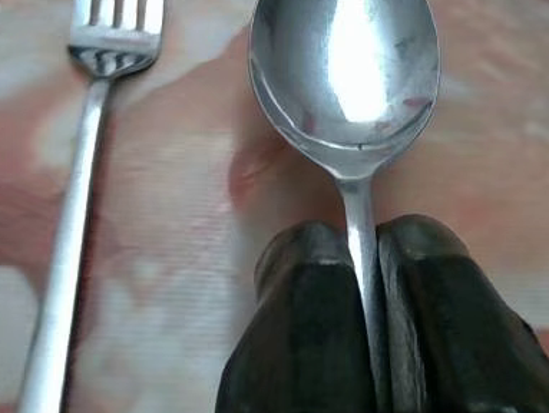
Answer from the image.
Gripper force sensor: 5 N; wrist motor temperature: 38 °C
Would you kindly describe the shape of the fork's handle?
The fork's handle is long, narrow and straight.

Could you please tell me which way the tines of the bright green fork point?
The fork is silver; its tines point up.

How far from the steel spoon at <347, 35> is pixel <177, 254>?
6 cm

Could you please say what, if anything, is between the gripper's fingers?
The handle of a shiny metal spoon is between the gripper's fingers.

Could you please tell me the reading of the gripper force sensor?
5 N

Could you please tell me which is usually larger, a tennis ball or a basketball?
A basketball is larger than a tennis ball.

